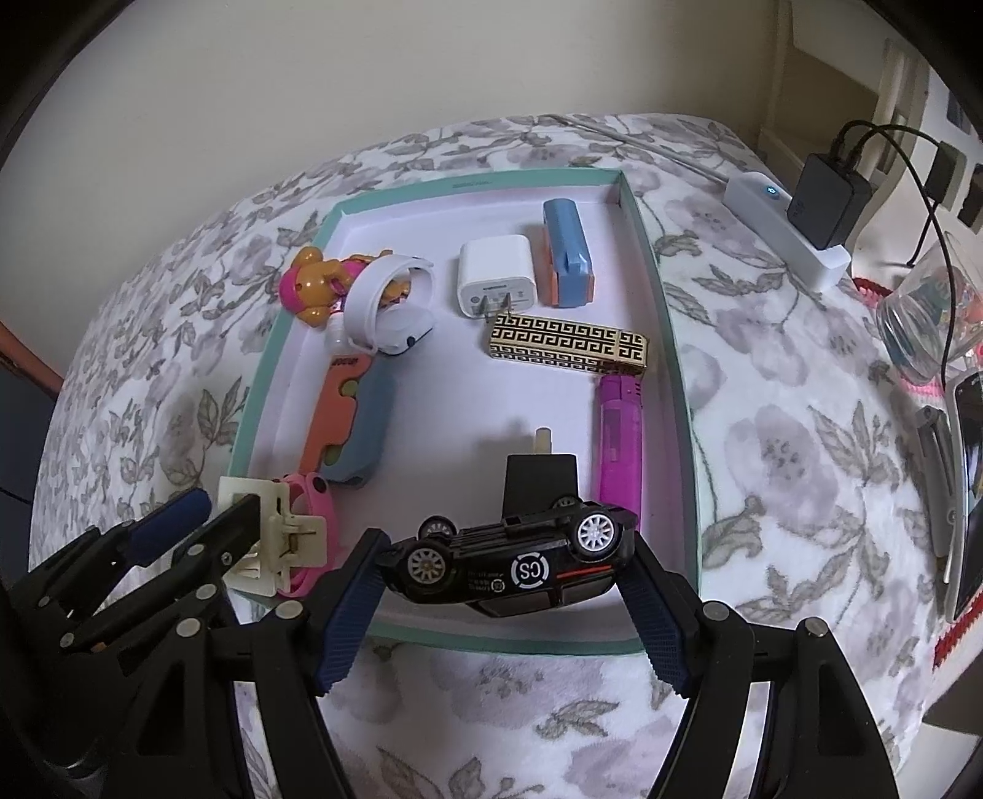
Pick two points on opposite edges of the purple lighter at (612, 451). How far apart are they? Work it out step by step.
True size ≈ 2.1 cm
Opposite edges: (596, 451), (642, 451)
Apparent size = 642 - 596 = 46 px
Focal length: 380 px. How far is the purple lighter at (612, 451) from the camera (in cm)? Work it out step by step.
Distance from the camera = focal length * true size / apparent size = 380 * 2.1 / 46 = 17.3 cm
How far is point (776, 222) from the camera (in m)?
0.192
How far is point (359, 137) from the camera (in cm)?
35.3
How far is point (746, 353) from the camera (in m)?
0.183
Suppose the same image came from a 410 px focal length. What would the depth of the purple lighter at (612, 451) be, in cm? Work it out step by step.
Distance from the camera = focal length * true size / apparent size = 410 * 2.1 / 46 = 18.7 cm
